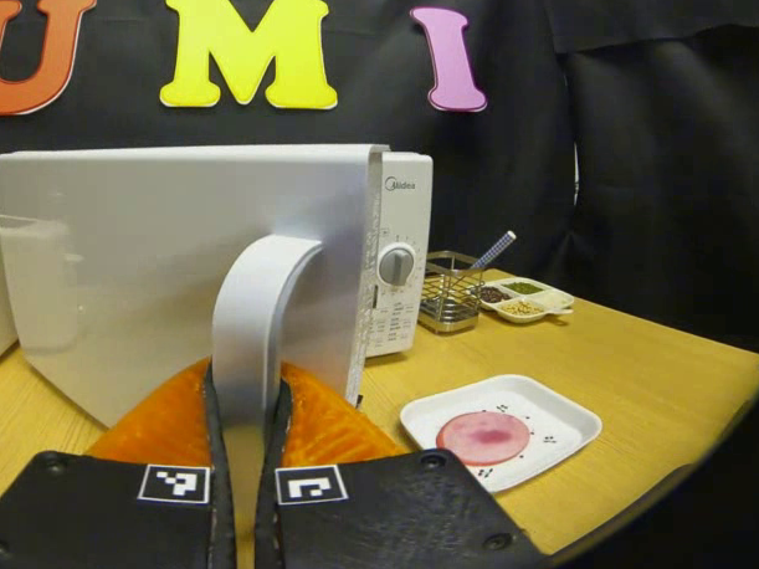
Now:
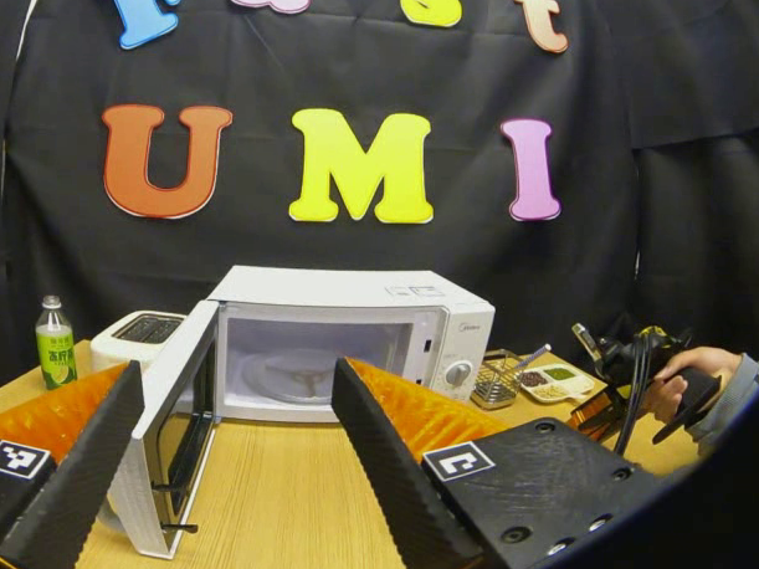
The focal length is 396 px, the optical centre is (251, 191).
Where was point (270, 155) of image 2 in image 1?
[138, 38]
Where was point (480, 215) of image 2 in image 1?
[393, 103]
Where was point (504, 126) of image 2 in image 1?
[415, 12]
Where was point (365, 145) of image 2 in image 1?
[252, 25]
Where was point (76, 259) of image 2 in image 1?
out of view
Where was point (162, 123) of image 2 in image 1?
[18, 14]
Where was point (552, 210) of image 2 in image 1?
[477, 102]
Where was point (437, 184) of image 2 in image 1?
[340, 67]
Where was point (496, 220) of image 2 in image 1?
[413, 109]
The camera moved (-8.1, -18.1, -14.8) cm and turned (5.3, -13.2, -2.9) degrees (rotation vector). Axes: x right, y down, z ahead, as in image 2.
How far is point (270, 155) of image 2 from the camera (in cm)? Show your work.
In image 1: (138, 38)
Lens distortion: too large to triangulate
Estimated depth ≈ 90.0 cm
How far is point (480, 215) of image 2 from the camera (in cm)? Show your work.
In image 1: (393, 103)
Lens distortion: too large to triangulate
Estimated depth ≈ 84.3 cm
